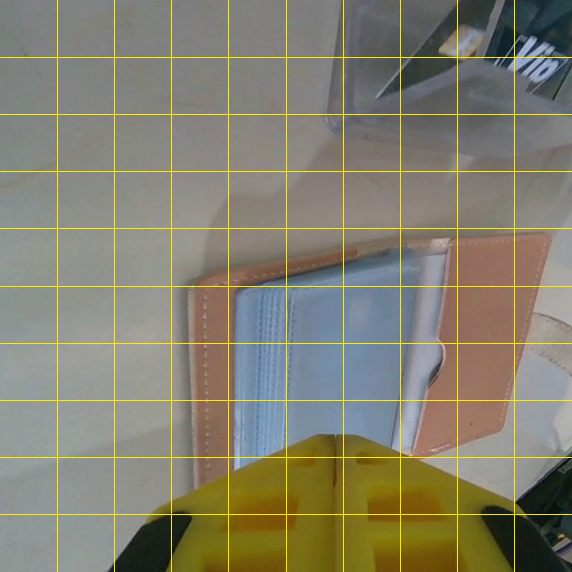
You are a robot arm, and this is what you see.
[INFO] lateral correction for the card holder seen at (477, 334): Right
